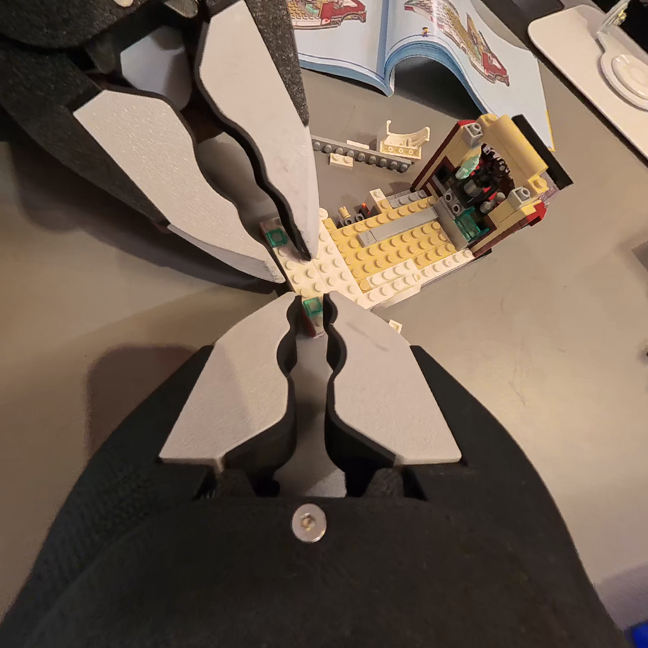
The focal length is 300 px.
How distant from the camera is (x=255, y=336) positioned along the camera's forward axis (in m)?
0.10

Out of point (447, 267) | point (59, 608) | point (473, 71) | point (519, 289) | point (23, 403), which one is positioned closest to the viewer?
point (59, 608)

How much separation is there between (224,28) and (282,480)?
0.18 metres

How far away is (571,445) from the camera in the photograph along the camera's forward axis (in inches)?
7.38

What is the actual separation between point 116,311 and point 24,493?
80 mm

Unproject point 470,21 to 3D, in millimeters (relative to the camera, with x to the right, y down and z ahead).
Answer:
(125, -261, 256)

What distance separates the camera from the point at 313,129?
20.8 centimetres

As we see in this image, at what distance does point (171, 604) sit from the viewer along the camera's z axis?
4.2cm

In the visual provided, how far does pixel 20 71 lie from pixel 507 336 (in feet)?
0.82

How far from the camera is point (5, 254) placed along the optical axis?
13.8 centimetres

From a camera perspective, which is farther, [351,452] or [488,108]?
[488,108]

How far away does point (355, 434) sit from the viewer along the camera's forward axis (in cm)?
6.9

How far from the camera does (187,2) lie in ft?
0.29

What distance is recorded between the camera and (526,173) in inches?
5.53

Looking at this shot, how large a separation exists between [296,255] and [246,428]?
0.10 meters

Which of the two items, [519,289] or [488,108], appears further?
[488,108]

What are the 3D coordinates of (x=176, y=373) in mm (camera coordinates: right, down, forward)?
(-42, 14, 84)

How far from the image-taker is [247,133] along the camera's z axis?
0.359ft

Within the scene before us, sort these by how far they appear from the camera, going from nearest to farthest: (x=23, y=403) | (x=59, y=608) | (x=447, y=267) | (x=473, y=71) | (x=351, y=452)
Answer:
(x=59, y=608)
(x=351, y=452)
(x=23, y=403)
(x=447, y=267)
(x=473, y=71)

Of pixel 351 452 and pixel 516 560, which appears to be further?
pixel 351 452

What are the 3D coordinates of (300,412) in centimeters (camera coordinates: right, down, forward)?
(-1.3, 4.5, 15.3)

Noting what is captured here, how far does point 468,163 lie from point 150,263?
0.17 m
